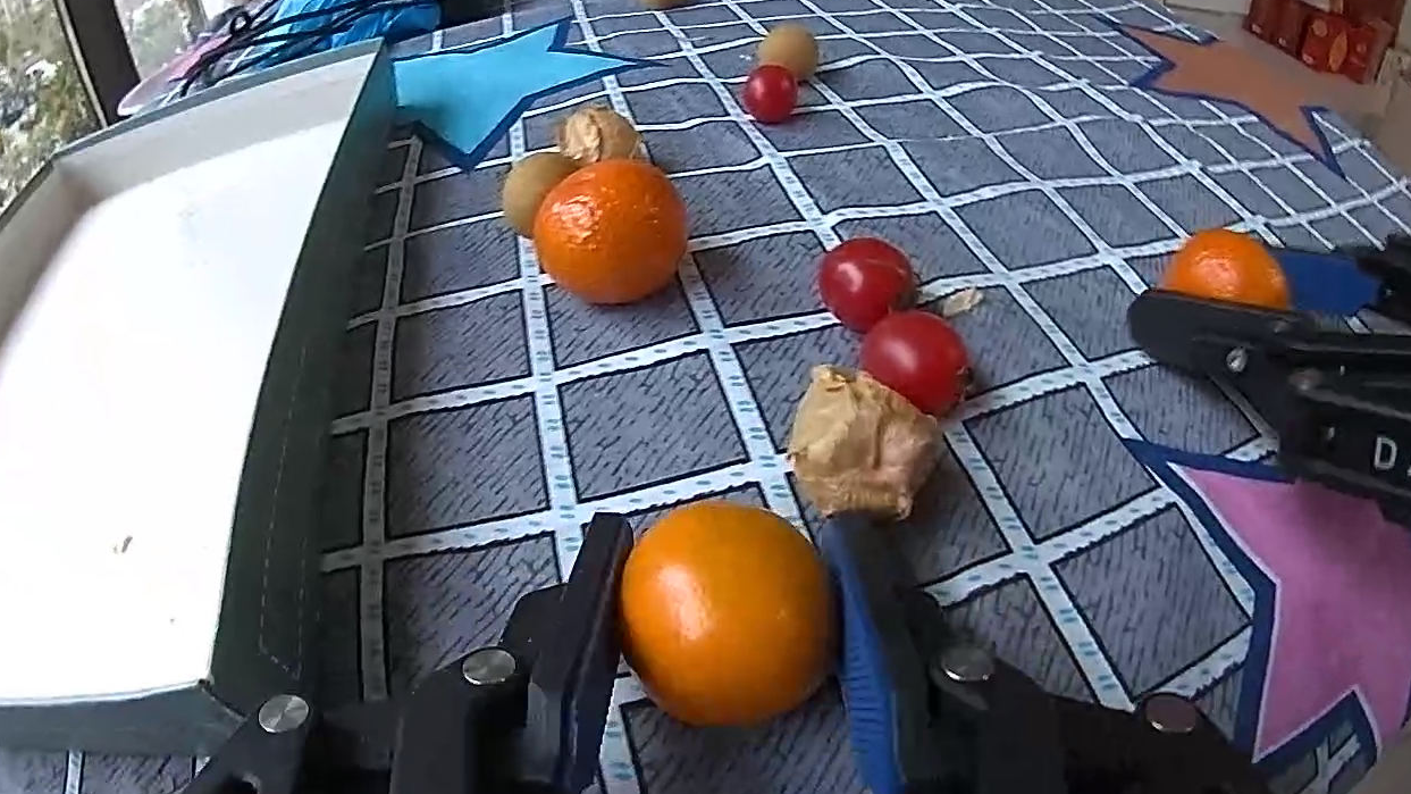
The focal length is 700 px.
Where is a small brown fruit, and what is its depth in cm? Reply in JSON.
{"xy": [536, 175], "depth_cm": 18.9}
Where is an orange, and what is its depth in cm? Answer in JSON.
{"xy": [725, 590], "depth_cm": 9.4}
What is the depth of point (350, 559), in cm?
12.7
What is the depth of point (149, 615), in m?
0.109
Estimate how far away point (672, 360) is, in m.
0.165
